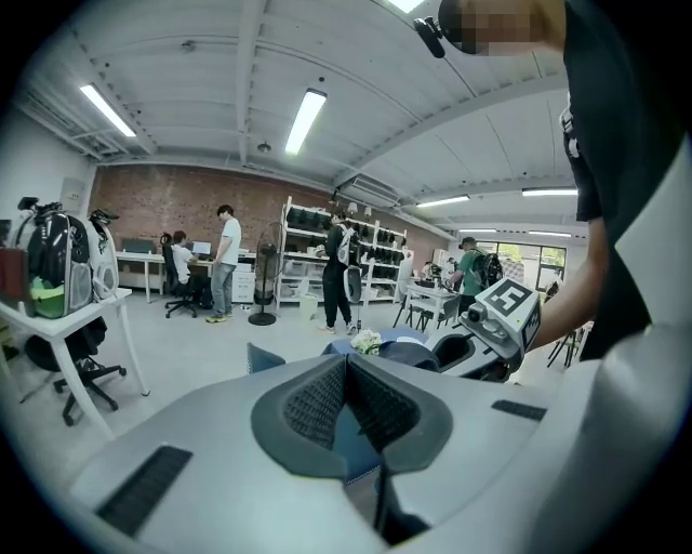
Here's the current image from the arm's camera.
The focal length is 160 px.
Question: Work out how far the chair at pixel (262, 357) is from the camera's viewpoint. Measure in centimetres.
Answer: The chair at pixel (262, 357) sits about 44.0 centimetres away.

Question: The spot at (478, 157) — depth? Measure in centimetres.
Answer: Somewhere near 184.4 centimetres.

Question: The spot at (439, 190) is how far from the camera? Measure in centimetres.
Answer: Roughly 326.4 centimetres.

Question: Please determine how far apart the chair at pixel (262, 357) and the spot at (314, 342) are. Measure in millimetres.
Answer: It comes to 1659 millimetres.

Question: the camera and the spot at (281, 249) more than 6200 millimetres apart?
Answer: No

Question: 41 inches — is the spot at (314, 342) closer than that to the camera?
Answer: No

